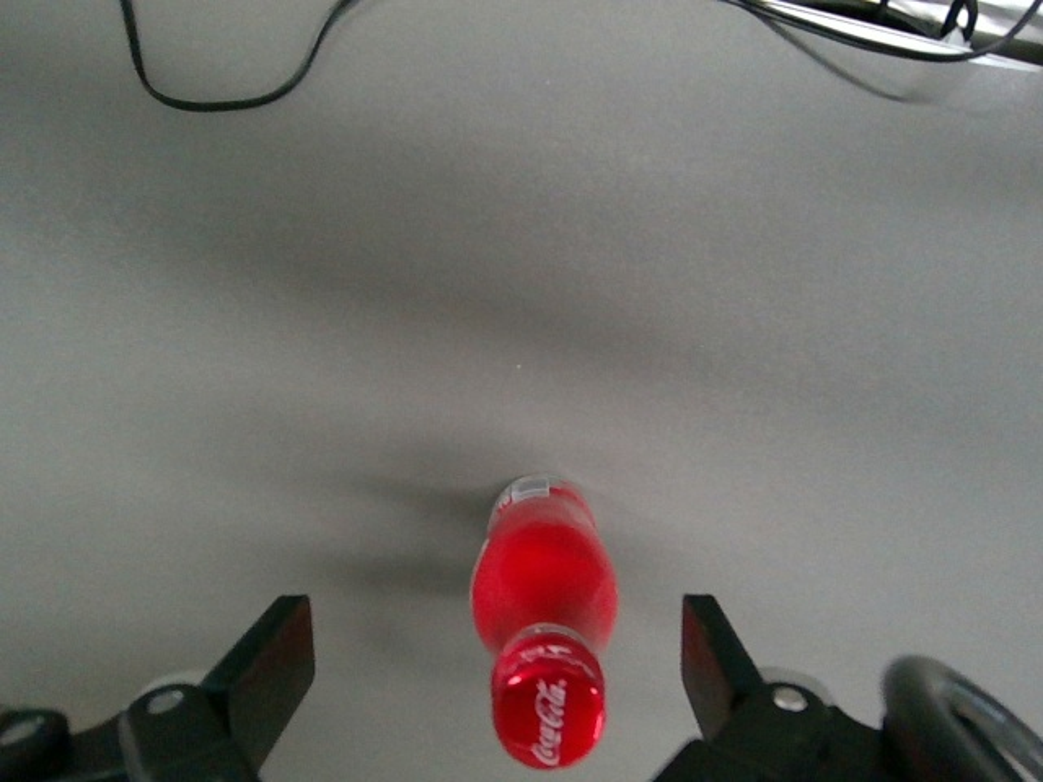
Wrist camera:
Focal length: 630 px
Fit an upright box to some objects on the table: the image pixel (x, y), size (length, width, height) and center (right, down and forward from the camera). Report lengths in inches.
1. red coca-cola bottle: [545, 593]; [1.8, 1.5, 7.3]; [0.3, 2.5, 9.2] in

